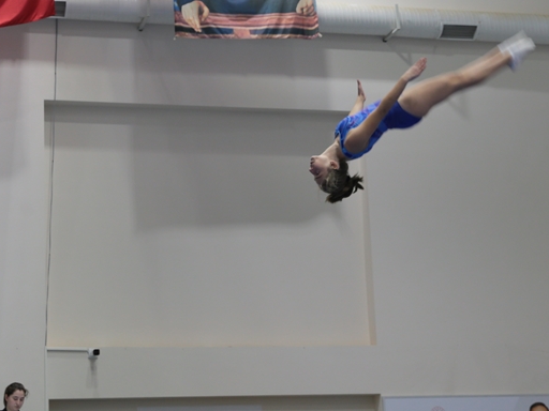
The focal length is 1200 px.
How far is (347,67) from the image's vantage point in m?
13.3

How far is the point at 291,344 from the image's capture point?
12827 millimetres

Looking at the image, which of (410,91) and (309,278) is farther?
(309,278)

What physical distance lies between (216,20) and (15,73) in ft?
7.17

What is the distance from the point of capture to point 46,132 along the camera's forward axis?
12365 mm

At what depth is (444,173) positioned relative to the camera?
1338 centimetres

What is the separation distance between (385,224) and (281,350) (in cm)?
181

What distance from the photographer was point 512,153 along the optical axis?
44.7ft

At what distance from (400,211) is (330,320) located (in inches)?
55.6

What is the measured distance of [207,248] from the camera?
41.8 ft

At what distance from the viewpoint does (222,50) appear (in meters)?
13.0

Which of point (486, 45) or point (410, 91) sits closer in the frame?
point (410, 91)

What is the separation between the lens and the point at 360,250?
43.4ft

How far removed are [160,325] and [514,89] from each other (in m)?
4.86

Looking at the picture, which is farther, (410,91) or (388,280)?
(388,280)

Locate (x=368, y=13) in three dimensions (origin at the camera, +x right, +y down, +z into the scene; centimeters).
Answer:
(102, -210, 1311)

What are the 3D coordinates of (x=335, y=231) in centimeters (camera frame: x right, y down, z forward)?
(66, 29, 1317)

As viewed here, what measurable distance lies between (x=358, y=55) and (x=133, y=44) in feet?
8.30

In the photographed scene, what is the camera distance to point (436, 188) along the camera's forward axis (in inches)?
524

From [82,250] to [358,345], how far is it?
311 cm

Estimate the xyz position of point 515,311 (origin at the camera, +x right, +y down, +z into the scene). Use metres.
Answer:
(2.64, 1.17, 13.32)
